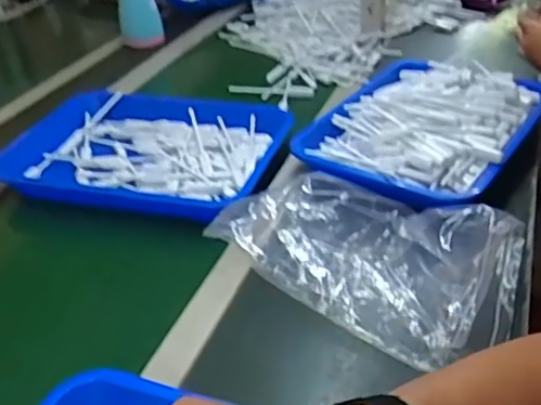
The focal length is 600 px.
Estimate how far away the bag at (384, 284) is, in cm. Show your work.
Opposite edges: (205, 232), (517, 292)
Real span ≈ 34.2 cm
Span in the image = √((517 - 205)² + (292 - 232)²) = 318 px
Depth = focal length · real span / span in the image = 600 · 34.2 / 318 = 64.5 cm
